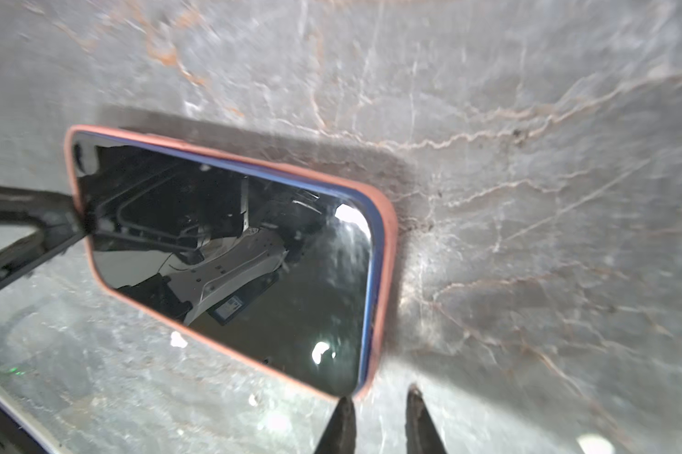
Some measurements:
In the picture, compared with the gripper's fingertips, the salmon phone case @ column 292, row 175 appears higher.
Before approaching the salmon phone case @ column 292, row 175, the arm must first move 0.026 m left and 0.059 m up.
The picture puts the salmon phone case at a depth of 0.100 m.
